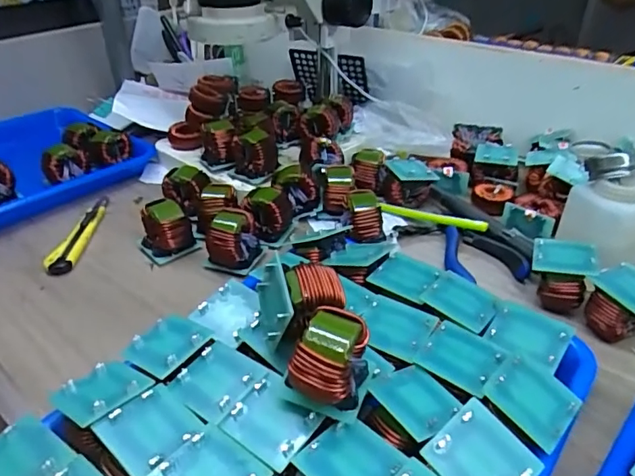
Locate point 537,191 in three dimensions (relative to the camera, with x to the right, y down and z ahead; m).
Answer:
(0.239, -0.051, 0.558)

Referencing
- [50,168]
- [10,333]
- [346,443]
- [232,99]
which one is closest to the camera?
[346,443]

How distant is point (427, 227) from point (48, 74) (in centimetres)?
62.4

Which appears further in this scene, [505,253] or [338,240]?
[505,253]

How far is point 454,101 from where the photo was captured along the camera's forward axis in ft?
2.31

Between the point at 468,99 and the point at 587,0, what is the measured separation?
167.3cm

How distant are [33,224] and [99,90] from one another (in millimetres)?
337

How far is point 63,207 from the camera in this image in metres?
0.58

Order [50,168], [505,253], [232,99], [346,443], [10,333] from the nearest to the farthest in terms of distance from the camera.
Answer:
[346,443] → [10,333] → [505,253] → [50,168] → [232,99]

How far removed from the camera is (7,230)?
54.2 centimetres

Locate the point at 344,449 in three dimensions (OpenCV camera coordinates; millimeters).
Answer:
(14, 111, 270)

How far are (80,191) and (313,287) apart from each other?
402 millimetres

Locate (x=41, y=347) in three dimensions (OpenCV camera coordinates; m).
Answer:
(-0.216, 0.086, 0.401)

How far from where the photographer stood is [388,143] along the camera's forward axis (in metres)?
0.63

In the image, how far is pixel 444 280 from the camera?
1.250 feet

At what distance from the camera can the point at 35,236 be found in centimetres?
53.8

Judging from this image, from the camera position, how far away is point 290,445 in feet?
0.89

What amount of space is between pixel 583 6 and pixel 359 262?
2.08 m

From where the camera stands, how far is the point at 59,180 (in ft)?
1.95

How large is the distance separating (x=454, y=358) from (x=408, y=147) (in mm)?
345

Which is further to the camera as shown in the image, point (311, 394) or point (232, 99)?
point (232, 99)

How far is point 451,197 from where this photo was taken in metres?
0.58

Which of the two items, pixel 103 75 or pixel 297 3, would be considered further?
pixel 103 75
